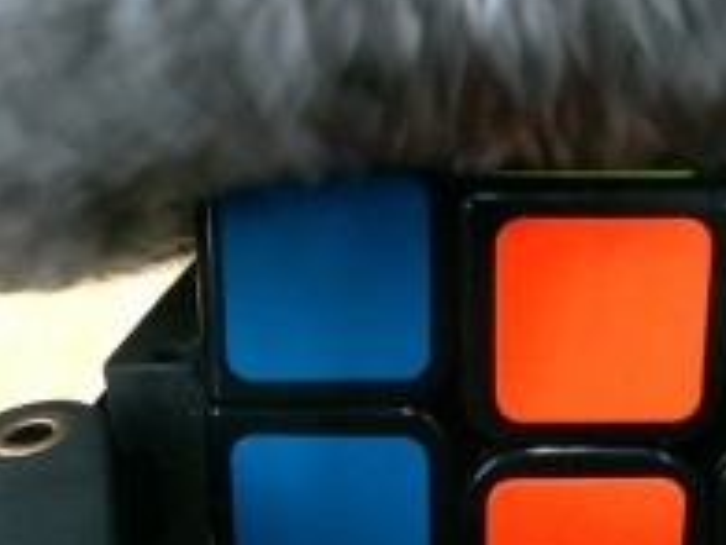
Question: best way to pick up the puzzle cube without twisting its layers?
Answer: Grip opposite sides squarely, with light, even pressure.

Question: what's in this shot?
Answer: A close-up of a black-framed puzzle cube with blue and orange tiles, with blurry grey fuzzy material across the top and dark gripper-like parts at the lower left.

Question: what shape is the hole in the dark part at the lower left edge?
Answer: It's round, looking like an oval from this angle.

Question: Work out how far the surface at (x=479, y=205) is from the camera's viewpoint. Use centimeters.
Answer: 6.1 centimetres, roughly.

